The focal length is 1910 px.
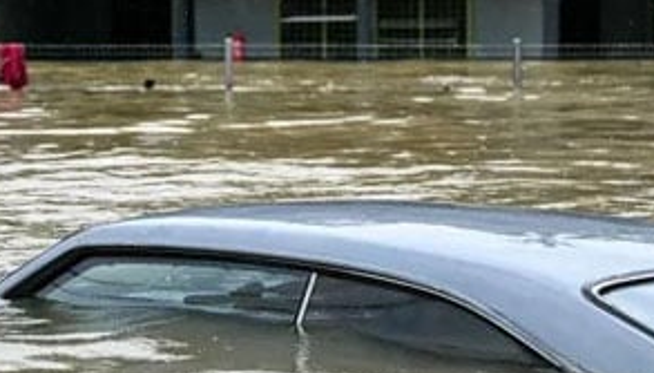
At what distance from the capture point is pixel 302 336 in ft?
19.2

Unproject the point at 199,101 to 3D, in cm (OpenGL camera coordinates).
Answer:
(-154, 103, -2317)

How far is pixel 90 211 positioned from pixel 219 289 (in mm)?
5868

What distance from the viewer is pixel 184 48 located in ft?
119

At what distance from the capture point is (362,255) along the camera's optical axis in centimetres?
559

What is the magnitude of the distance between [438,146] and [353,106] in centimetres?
567

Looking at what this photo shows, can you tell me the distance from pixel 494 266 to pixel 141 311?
1.51m

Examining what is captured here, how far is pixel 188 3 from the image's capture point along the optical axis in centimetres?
3707

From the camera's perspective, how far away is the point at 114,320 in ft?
21.3

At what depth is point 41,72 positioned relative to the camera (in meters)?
31.1

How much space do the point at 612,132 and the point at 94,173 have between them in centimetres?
581

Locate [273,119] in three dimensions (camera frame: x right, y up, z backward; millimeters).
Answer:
(-561, 703, -20097)

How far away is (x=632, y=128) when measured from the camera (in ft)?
61.1

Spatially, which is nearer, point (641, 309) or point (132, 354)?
point (641, 309)

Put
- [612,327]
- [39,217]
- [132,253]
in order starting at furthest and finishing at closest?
[39,217] → [132,253] → [612,327]

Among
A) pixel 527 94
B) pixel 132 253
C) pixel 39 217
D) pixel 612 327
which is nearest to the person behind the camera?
pixel 612 327

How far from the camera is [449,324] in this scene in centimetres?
550

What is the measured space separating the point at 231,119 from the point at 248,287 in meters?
14.2

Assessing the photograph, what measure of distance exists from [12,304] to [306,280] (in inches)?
67.6

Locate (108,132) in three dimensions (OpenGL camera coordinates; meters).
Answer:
(-2.09, 0.51, -18.36)

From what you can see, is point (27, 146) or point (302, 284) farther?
point (27, 146)

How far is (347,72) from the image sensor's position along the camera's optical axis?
100 ft
